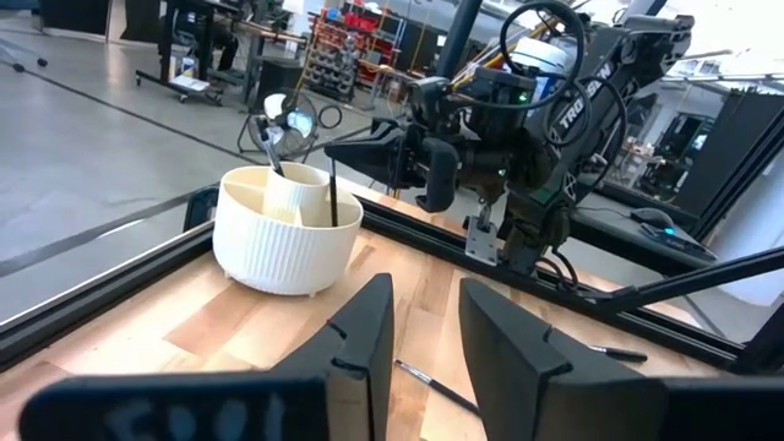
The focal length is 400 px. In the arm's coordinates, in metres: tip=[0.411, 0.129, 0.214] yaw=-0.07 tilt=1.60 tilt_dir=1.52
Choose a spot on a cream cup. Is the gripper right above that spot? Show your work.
Cream cup: at (287, 228)
Where the gripper would land: below the picture
Gap right in the picture ≈ -0.087 m
Gap up in the picture ≈ 0.239 m
Picture right, in the arm's axes = (cos(yaw), sin(yaw)) = (cos(-0.07), sin(-0.07)) = (0.998, -0.070)
Picture up, in the arm's axes = (-sin(yaw), cos(yaw)) = (0.070, 0.998)
Move = gap right × picture right + gap up × picture up = -0.087 × (0.998, -0.070) + 0.239 × (0.070, 0.998) = (-0.070, 0.245) m
Target = tip + move = (0.411, 0.129) + (-0.070, 0.245) = (0.341, 0.374) m
Distance to move = √((-0.070)² + 0.245²) = 0.255 m
Lined up (within 0.02 m)? 0.255 ≥ 0.02, so no
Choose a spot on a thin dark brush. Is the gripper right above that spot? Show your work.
Thin dark brush: at (333, 199)
Where the gripper would land: below the picture
Gap right in the picture ≈ -0.060 m
Gap up in the picture ≈ 0.313 m
Picture right, in the arm's axes = (cos(yaw), sin(yaw)) = (cos(-0.07), sin(-0.07)) = (0.998, -0.070)
Picture up, in the arm's axes = (-sin(yaw), cos(yaw)) = (0.070, 0.998)
Move = gap right × picture right + gap up × picture up = -0.060 × (0.998, -0.070) + 0.313 × (0.070, 0.998) = (-0.038, 0.317) m
Target = tip + move = (0.411, 0.129) + (-0.038, 0.317) = (0.373, 0.446) m
Distance to move = √((-0.038)² + 0.317²) = 0.319 m
Lined up (within 0.02 m)? 0.319 ≥ 0.02, so no
